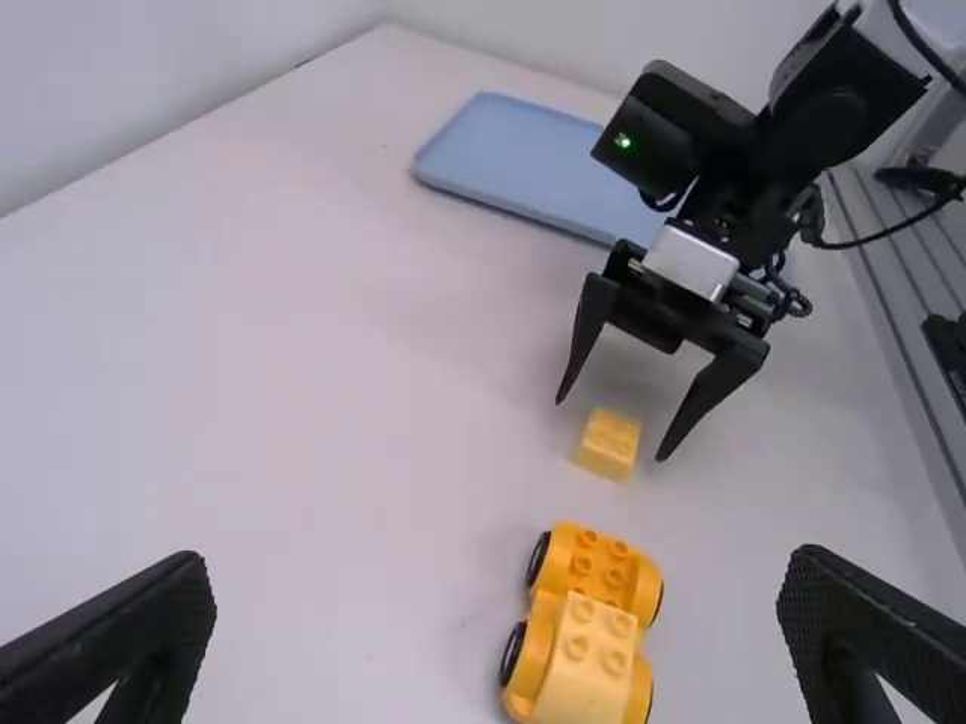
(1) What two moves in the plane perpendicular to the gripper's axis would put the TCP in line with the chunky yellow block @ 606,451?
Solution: 6.3 cm right, 12.1 cm down.
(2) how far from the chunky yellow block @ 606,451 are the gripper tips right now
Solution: About 25.4 cm.
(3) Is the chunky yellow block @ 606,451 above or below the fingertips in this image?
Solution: Above.
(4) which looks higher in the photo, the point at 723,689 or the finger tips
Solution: The finger tips.
